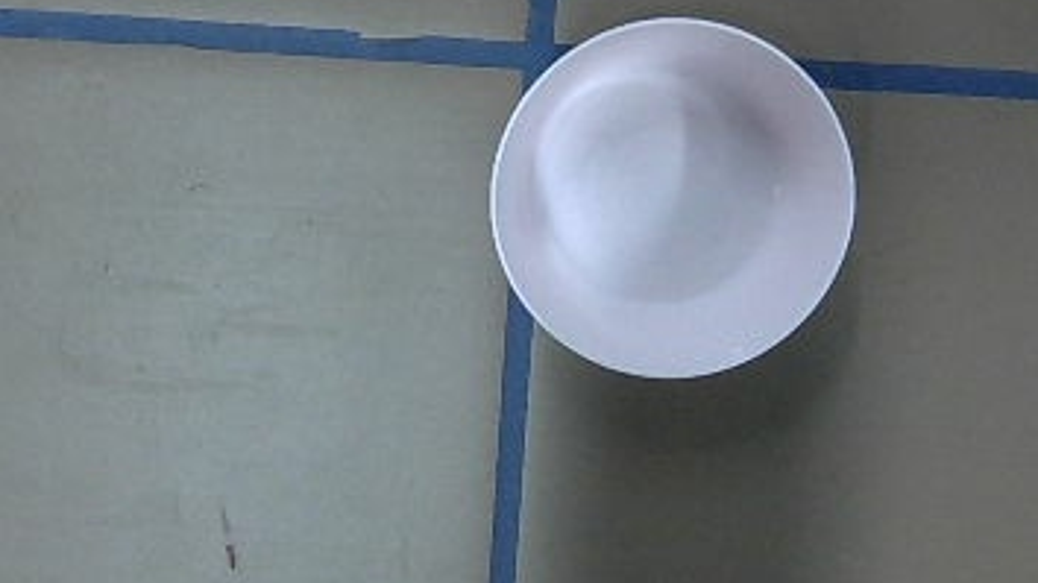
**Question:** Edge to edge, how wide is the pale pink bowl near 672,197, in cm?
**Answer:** about 12.0cm

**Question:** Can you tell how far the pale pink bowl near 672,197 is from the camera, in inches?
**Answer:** about 19.2in

